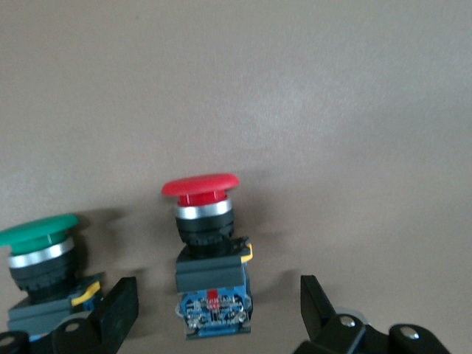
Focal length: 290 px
If the red button at 197,191 and the green-capped button at 33,236 were packed into a tray keeping their left-to-right order from the photo, which end would the red button at 197,191 go in, right or left? Return JSON.
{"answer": "right"}
Which direction, as seen by the camera, would carry the green-capped button at 33,236 away from the red button at 197,191 rather than toward it: left or right? Return JSON.
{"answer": "left"}
